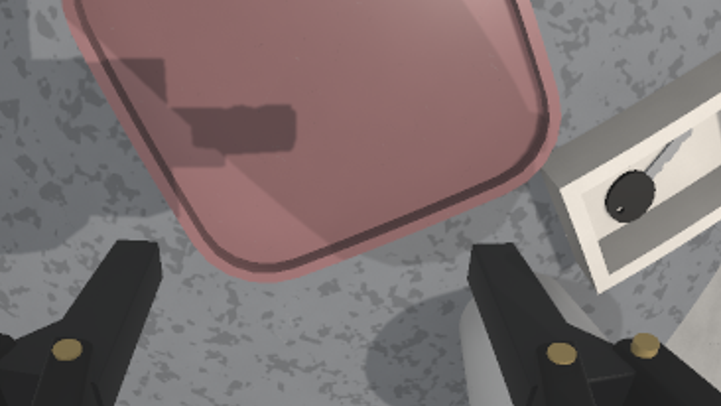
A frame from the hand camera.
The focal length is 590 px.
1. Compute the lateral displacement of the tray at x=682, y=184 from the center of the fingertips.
Roughly 18.7 cm to the right for the tray at x=682, y=184.
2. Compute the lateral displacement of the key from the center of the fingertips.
Roughly 15.7 cm to the right for the key.
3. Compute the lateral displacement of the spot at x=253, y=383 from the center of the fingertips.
Roughly 3.6 cm to the left for the spot at x=253, y=383.
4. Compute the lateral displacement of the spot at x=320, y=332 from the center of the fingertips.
Roughly 0.1 cm to the right for the spot at x=320, y=332.
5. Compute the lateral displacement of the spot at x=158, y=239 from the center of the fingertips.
Roughly 7.5 cm to the left for the spot at x=158, y=239.
